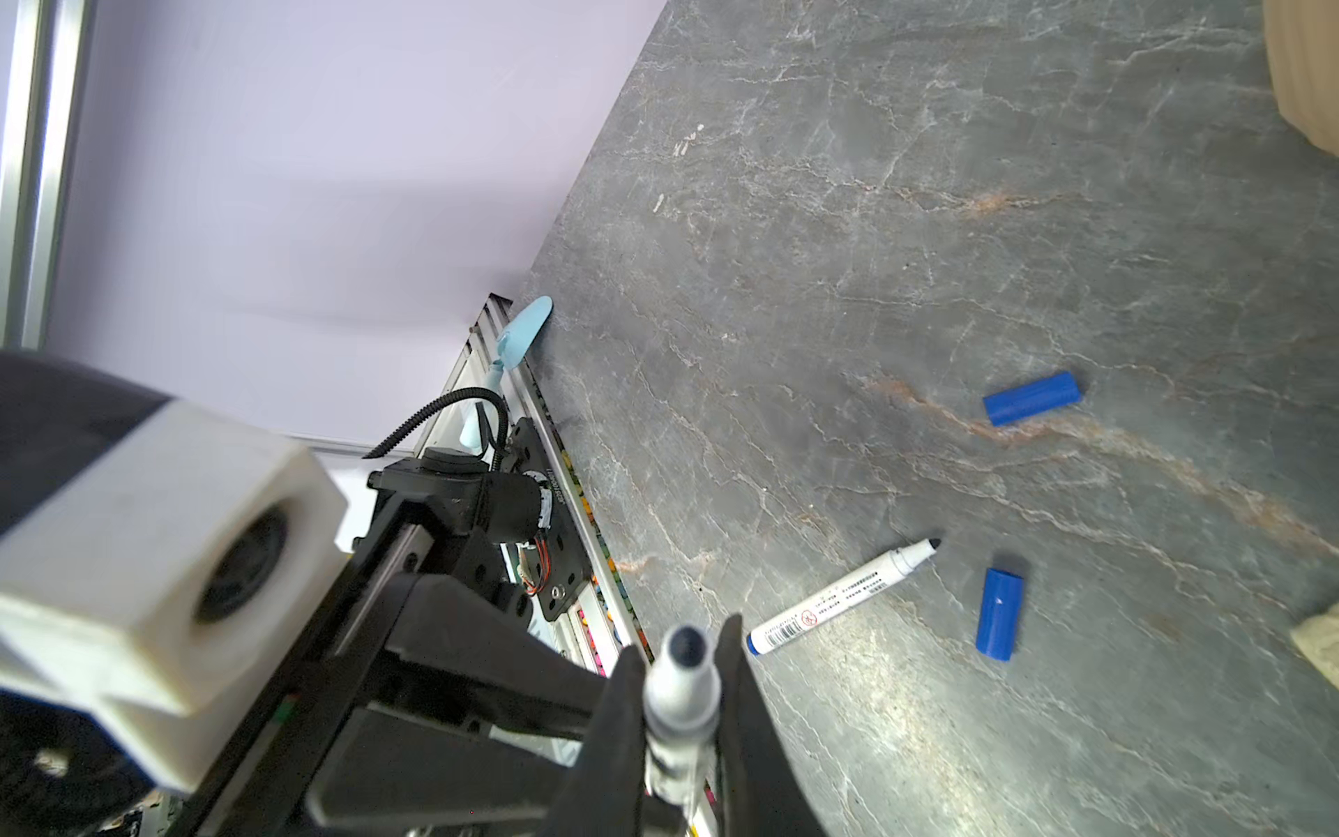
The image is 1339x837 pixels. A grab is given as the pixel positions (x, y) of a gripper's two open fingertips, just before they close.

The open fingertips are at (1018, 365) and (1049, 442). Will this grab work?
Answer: Yes

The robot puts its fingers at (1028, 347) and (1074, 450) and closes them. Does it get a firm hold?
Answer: Yes

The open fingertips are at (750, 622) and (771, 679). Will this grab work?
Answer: No

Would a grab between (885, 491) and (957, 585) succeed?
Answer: No

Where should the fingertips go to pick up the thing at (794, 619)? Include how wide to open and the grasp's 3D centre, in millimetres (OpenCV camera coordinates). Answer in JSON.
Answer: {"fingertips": [[821, 566], [855, 635]], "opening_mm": 35, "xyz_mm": [88, 101, 258]}

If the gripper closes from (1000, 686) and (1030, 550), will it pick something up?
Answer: Yes

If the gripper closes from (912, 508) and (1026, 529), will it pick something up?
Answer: No

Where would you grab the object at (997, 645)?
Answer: [[956, 596], [1052, 630]]

